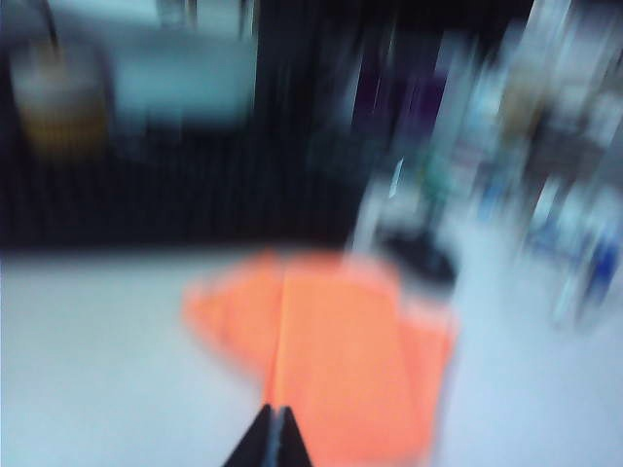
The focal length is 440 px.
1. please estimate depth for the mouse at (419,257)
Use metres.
About 0.443 metres
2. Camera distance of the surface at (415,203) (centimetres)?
About 61.6 centimetres
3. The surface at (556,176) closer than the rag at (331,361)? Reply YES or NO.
NO
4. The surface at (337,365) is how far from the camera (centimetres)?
About 32.1 centimetres
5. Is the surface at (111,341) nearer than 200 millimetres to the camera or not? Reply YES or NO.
NO
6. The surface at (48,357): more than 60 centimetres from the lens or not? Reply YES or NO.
NO
